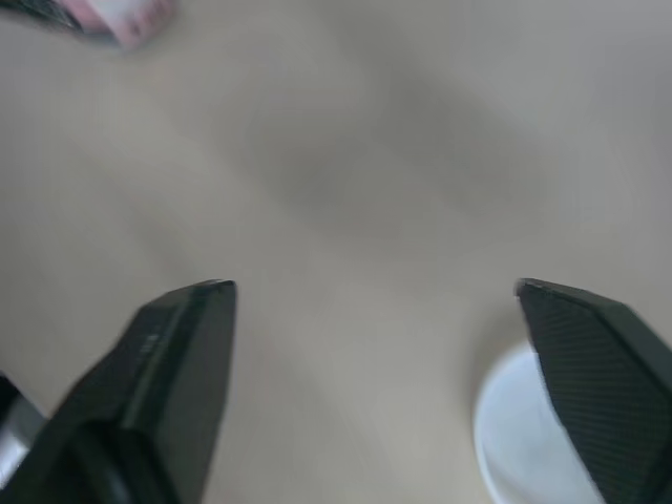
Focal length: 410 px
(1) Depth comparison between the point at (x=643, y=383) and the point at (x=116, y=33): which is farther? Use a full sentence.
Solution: For the point at (x=643, y=383) versus the point at (x=116, y=33), the deeper object is the point at (x=116, y=33).
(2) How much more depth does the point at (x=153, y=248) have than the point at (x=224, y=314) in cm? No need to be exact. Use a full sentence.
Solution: From the camera, the point at (x=153, y=248) is more distant than the point at (x=224, y=314) by 8 centimeters.
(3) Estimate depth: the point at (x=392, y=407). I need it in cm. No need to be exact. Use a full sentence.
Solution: The distance between the lens and the point at (x=392, y=407) is 14 centimeters.
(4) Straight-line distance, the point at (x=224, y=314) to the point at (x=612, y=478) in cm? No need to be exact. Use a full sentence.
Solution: The direct distance between the point at (x=224, y=314) and the point at (x=612, y=478) works out to 8 centimeters.
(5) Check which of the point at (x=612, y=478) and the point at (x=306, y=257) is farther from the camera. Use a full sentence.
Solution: Of the two, the point at (x=612, y=478) and the point at (x=306, y=257), the farther is the point at (x=306, y=257).
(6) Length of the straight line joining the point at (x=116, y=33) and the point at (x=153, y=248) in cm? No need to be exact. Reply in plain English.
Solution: Straight-line distance, the point at (x=116, y=33) to the point at (x=153, y=248): 11 centimeters.
